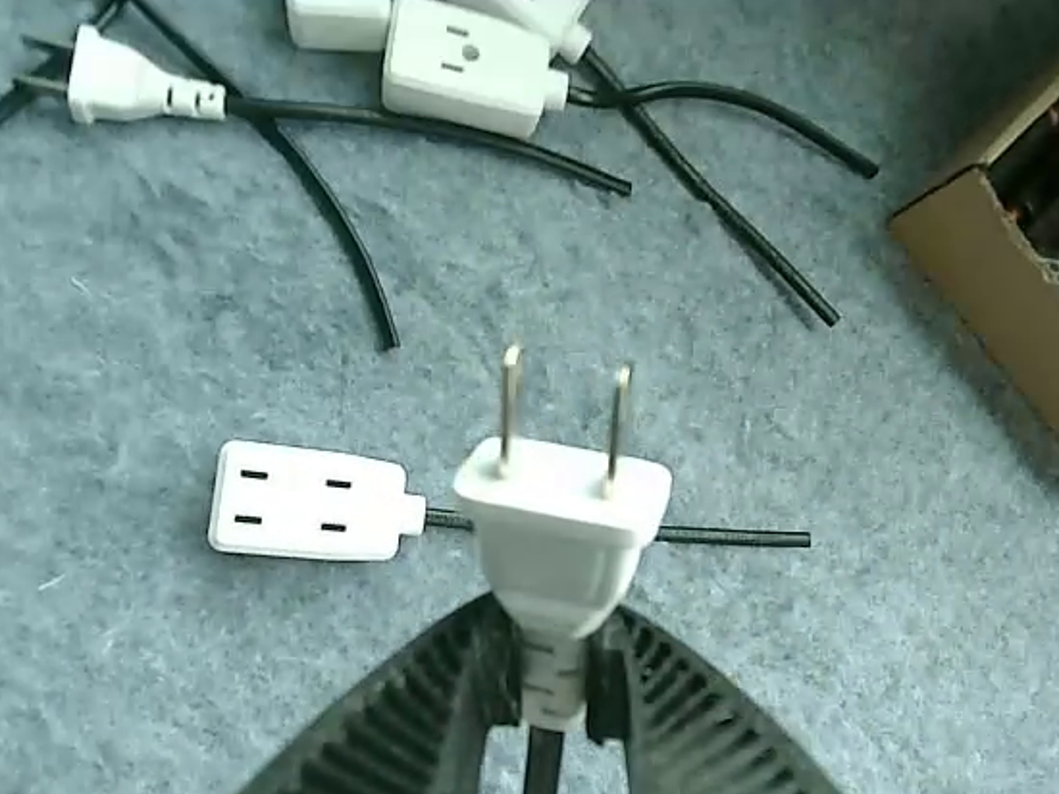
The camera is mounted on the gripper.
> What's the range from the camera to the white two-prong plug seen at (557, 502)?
9.7 cm, roughly.
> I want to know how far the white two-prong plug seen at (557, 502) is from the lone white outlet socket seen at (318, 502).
15.5 cm or so.
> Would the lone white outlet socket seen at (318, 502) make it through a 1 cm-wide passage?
No
